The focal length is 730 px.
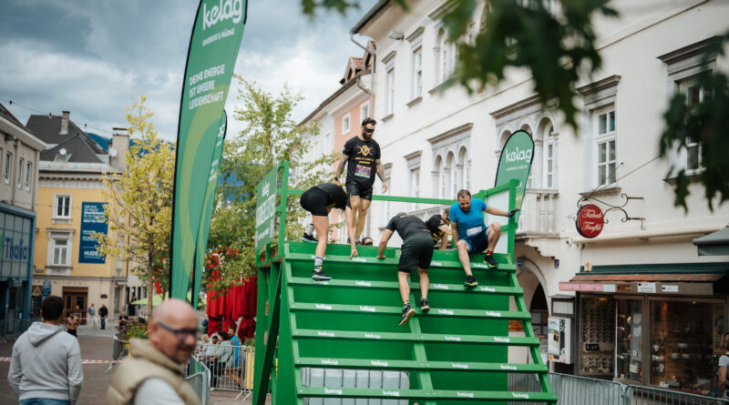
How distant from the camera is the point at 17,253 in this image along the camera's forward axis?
4053 cm

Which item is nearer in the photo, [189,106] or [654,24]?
[189,106]

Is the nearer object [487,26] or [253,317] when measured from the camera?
[487,26]

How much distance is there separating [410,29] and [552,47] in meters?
25.0

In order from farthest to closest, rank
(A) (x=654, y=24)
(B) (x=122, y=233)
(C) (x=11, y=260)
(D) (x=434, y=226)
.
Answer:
(B) (x=122, y=233) → (C) (x=11, y=260) → (A) (x=654, y=24) → (D) (x=434, y=226)

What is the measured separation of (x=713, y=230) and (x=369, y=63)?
76.1ft

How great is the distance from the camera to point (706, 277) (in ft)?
40.7

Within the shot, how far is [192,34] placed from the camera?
8.15 meters

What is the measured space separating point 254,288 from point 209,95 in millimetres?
16310

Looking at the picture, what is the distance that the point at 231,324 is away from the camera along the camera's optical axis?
24.2m

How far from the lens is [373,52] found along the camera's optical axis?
31.6 m

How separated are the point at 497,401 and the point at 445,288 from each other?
163 centimetres

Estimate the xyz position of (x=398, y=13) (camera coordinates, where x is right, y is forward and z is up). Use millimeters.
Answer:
(1294, 27766, 7180)

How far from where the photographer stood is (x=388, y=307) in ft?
28.8

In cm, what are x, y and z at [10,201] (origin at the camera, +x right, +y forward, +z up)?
(-1908, 3950, 5)

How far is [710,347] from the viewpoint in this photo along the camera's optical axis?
1302 cm

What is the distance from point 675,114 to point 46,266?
213 feet

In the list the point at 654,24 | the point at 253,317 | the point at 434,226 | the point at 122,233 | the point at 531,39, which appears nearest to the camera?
the point at 531,39

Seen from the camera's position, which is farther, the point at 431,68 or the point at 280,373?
the point at 431,68

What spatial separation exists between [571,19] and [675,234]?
11562 millimetres

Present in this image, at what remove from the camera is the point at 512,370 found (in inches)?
315

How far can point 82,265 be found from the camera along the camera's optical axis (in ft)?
205

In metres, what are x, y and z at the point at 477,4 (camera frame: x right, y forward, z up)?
(0.44, 2.89, 0.78)
